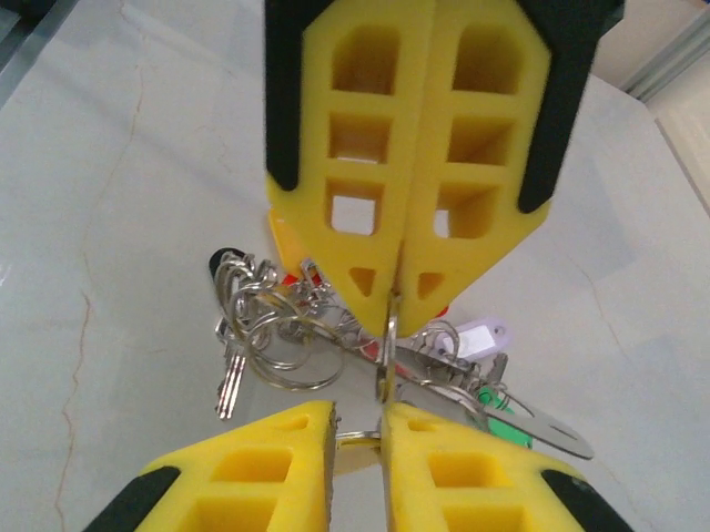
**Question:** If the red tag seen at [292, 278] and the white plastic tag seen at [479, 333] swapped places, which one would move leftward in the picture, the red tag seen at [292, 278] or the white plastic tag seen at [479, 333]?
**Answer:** the white plastic tag

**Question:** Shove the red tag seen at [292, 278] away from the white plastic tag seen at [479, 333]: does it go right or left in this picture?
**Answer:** left

